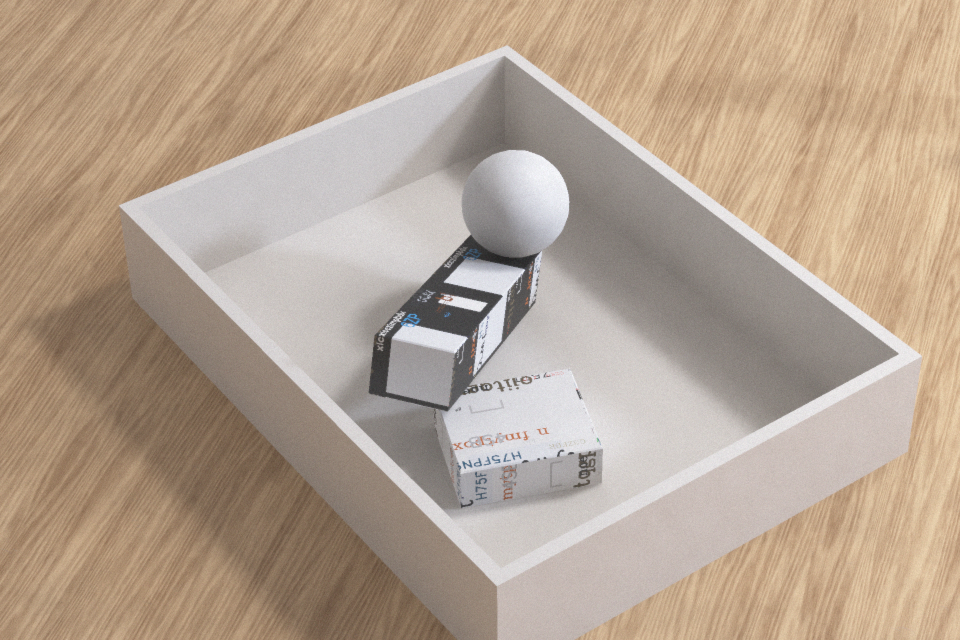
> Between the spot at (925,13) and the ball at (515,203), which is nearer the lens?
the ball at (515,203)
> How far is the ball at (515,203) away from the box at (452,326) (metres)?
0.1 m
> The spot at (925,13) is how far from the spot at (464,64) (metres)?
0.4 m
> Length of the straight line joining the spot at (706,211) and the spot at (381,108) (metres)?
0.2 m
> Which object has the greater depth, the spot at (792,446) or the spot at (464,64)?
the spot at (464,64)
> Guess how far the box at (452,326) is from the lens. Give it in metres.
1.3 m
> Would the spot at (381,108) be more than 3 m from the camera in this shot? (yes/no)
no
